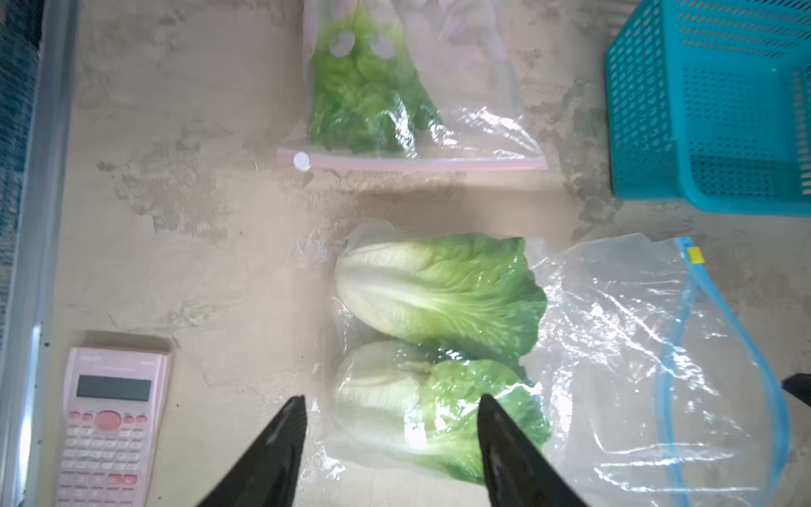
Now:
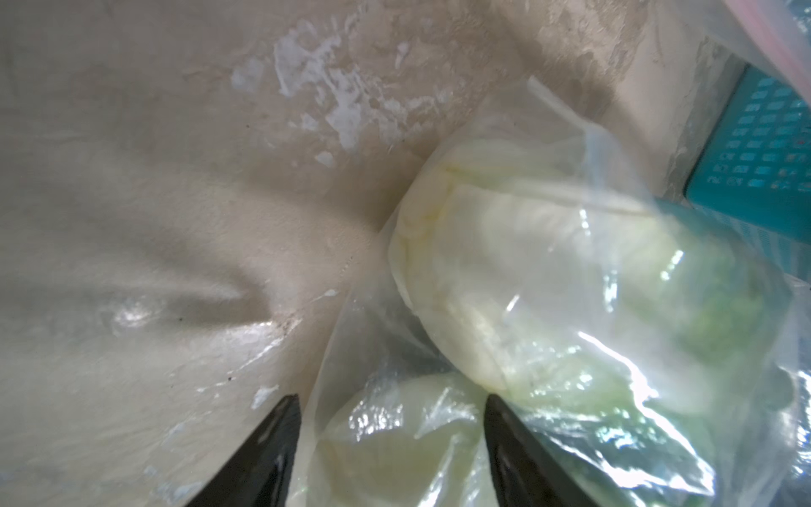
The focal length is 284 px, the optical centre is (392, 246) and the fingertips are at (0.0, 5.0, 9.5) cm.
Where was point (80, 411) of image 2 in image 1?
[260, 362]
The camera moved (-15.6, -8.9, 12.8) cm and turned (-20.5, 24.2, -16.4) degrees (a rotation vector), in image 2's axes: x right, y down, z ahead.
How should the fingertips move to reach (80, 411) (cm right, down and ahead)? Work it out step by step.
Match in image 1: (260, 362)
Lens distortion: small
Corrected for the turn = (260, 362) rotated by (20.5, -24.2, 16.4) degrees = (58, 202)
Disparity in y = 202 − 411 = -209 px
Pixels from centre = 202 − 246 = -44 px
Depth = (focal length × move down − pixels from centre × move ahead) / disparity = (284 × (-8.9) − (-44) × 12.8) / (-209) = (-2527.6 − (-563.2)) / (-209) = -1964.4 / (-209) = 9.4 cm
Right of the camera ≈ -10.4 cm
Down from the camera ≈ 5.2 cm
From the fingertips = (right, down, depth) − fingertips = (-10.4, 5.2, 9.4) − (0.0, 5.0, 9.5) = (-10.4, 0.2, -0.1) cm
If I closed now, would that point be between the fingertips? no
